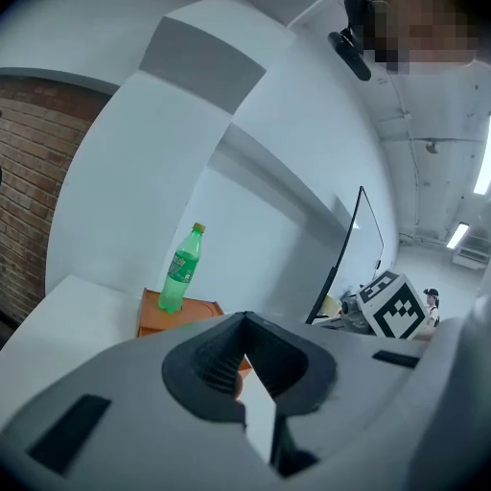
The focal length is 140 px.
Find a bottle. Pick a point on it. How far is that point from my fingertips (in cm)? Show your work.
Where the fingertips would meet: at (250, 309), depth ≈ 11.0 cm
Bottle: at (184, 270), depth ≈ 32.4 cm
Forward = object depth - fingertip depth = 32.4 - 11.0 = 21.4 cm
Right of the fingertips ≈ -13.9 cm
Down from the fingertips ≈ 1.2 cm
Distance = √(forward² + right² + down²) = √(21.4² + (-13.9)² + 1.2²) = 25.5 cm
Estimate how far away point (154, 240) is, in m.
0.42
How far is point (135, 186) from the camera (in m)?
0.36
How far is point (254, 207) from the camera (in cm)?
76.5
